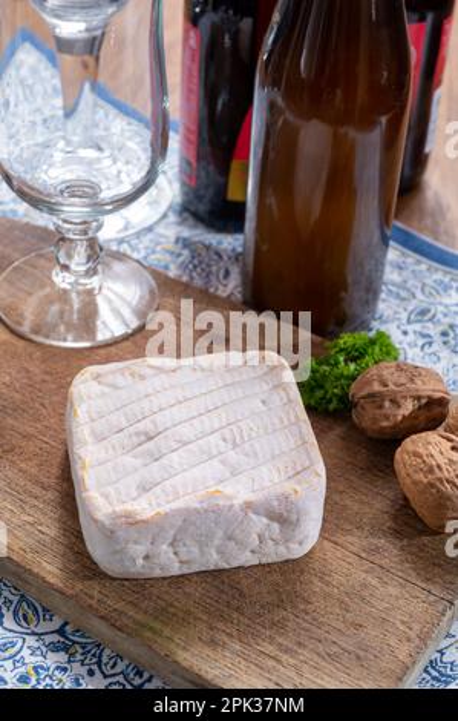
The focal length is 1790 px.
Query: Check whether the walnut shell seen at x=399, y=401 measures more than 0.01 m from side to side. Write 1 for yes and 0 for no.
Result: 1
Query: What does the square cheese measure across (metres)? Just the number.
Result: 0.096
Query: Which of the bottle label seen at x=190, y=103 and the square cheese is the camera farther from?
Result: bottle label
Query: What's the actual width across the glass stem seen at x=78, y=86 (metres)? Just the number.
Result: 0.015
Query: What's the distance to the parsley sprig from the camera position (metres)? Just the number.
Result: 0.745
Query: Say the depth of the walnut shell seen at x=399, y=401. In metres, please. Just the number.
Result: 0.717
